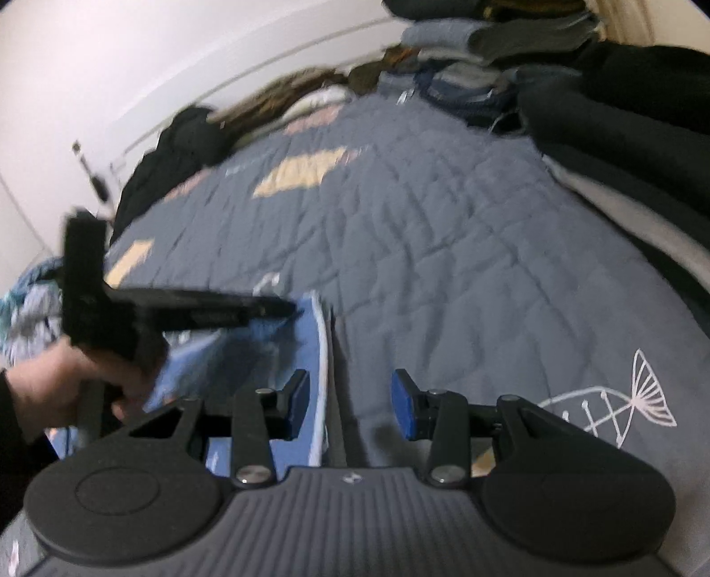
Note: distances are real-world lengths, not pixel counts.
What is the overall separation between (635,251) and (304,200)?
45.2 cm

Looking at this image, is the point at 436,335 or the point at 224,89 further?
the point at 224,89

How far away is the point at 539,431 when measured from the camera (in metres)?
0.071

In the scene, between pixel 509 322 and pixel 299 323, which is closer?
pixel 509 322

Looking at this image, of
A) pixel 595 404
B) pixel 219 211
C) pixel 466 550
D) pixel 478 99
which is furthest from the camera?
pixel 219 211

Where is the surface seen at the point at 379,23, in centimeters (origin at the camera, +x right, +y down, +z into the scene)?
(11.5, -121.0, 115.7)

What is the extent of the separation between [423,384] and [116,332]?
20.1cm

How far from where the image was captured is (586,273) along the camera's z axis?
0.661 ft

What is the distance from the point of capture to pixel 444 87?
59.0 cm

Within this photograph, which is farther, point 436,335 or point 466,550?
point 436,335

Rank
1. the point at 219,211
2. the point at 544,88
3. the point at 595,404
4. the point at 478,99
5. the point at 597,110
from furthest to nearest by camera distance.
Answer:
the point at 219,211, the point at 478,99, the point at 544,88, the point at 597,110, the point at 595,404

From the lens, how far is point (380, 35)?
1.188 m

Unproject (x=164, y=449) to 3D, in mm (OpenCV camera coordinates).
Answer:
(-40, 34, 55)

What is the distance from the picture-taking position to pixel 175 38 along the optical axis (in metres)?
1.078

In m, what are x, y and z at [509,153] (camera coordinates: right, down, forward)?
(0.203, -0.178, 0.377)

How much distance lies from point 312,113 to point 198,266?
2.919ft

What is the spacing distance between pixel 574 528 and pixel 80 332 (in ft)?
0.787

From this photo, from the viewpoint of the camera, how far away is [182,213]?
78.4 centimetres

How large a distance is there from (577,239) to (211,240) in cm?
54.0

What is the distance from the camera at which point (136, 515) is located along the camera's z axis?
0.036 metres

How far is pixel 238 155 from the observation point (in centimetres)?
104.7

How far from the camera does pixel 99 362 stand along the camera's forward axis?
0.165 meters

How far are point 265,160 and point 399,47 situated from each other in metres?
0.812
